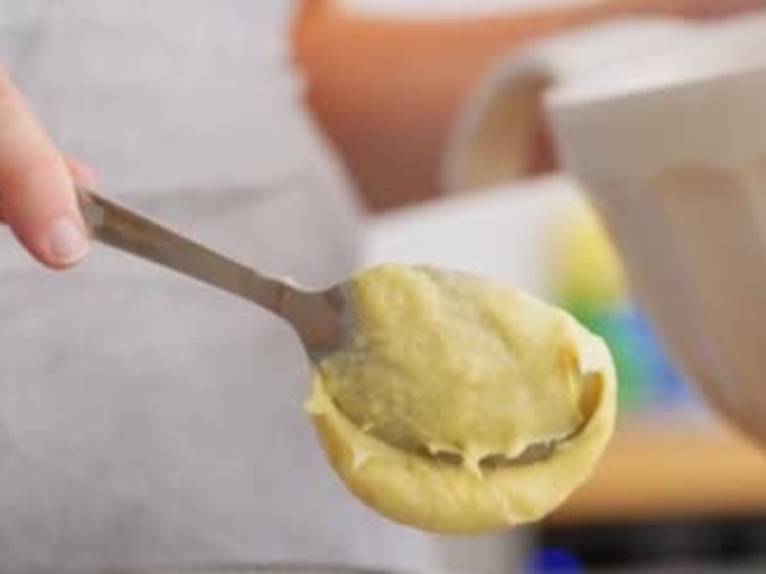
Give the depth of the metal spoon at pixel (235, 277) relative to the camera. Measure in mm. 832 mm.
How far from the camera would you say the yellow batter is? Measure in mm. 829 mm.
If you measured from the camera, how much farther would point (673, 242) be than point (523, 390)? Measure in mm. 127 mm.
distance camera point (108, 287)
Measure in mm. 1052 mm.
